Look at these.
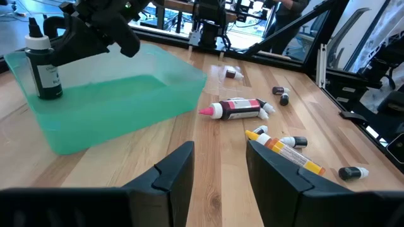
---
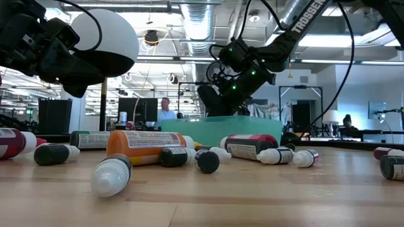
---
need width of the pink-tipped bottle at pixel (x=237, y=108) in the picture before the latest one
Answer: about 33 mm
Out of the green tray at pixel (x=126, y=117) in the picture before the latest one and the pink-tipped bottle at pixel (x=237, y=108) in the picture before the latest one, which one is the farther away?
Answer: the pink-tipped bottle
